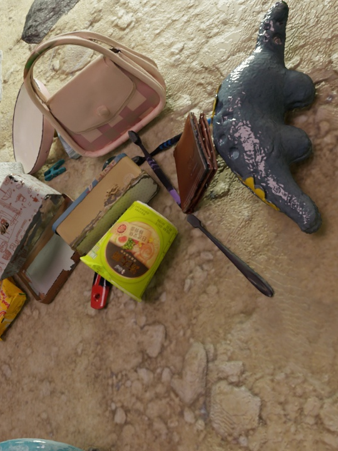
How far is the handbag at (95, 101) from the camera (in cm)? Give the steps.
Opposite edges: (43, 41), (125, 141)
Physical size across the line of sight: about 21.5 cm
Size in the image = sqrt((125 - 43)^2 + (141 - 41)^2) = 129 px
Focal length: about 570 px
Depth = focal length * physical size / size in the image = 570 * 21.5 / 129 = 95.0 cm
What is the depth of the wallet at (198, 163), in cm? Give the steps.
Opposite edges: (189, 112), (200, 200)
Physical size across the line of sight: about 12.8 cm
Size in the image = sqrt((200 - 189)^2 + (200 - 112)^2) = 89 px
Depth = focal length * physical size / size in the image = 570 * 12.8 / 89 = 82.0 cm
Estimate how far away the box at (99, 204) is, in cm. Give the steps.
Opposite edges: (142, 169), (67, 244)
Physical size across the line of sight: about 16.8 cm
Size in the image = sqrt((142 - 67)^2 + (244 - 169)^2) = 106 px
Depth = focal length * physical size / size in the image = 570 * 16.8 / 106 = 90.3 cm
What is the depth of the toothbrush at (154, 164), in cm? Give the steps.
Opposite edges: (128, 134), (180, 201)
Physical size across the line of sight: about 13.6 cm
Size in the image = sqrt((180 - 128)^2 + (201 - 134)^2) = 85 px
Depth = focal length * physical size / size in the image = 570 * 13.6 / 85 = 91.2 cm
